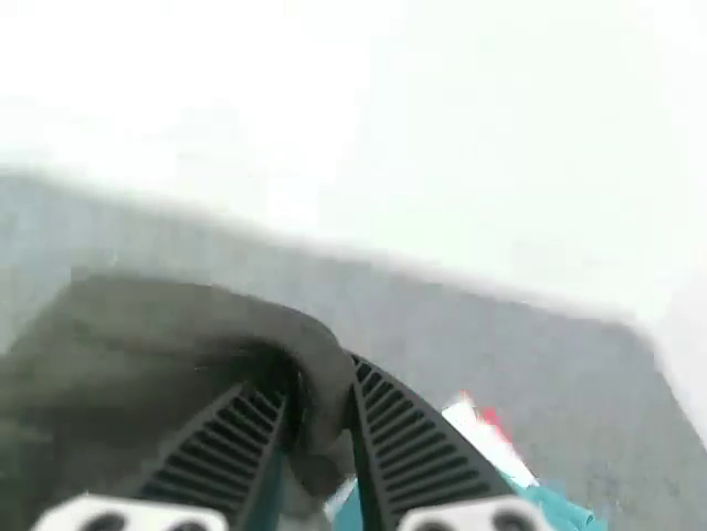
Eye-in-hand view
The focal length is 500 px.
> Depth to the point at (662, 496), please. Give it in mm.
The z-distance from the camera to the point at (662, 496) is 481 mm.
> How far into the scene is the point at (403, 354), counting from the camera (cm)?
The distance between the lens and the point at (403, 354) is 52.1 cm.
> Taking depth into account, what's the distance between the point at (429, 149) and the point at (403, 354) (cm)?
The actual distance between the point at (429, 149) and the point at (403, 354) is close to 23.7 cm.
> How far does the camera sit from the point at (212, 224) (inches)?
Measured from the camera, the point at (212, 224) is 23.2 in away.
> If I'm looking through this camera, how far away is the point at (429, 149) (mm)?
From where the picture was taken, the point at (429, 149) is about 577 mm away.
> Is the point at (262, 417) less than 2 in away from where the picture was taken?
no
